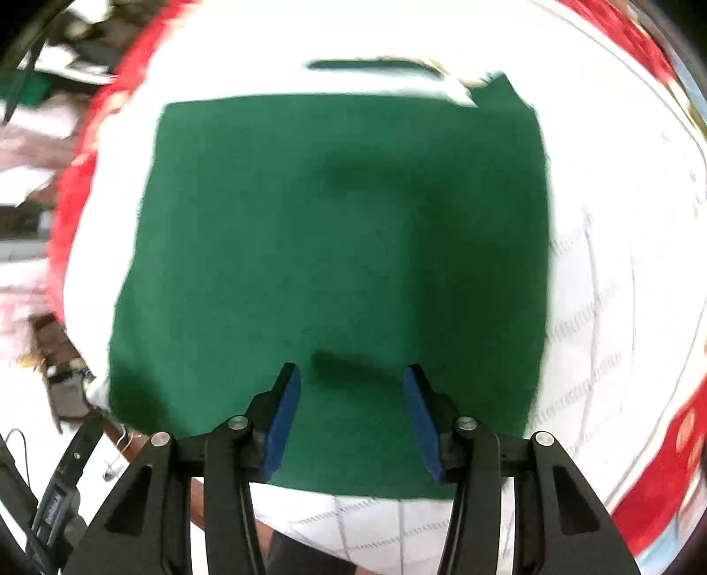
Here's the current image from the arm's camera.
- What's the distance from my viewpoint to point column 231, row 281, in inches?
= 6.8
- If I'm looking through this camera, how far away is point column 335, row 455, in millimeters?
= 165
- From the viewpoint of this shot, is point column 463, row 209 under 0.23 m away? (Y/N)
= Y
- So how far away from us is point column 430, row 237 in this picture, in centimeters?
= 15.7
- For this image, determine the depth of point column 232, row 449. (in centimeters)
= 6.8
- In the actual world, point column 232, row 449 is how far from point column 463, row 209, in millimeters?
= 165
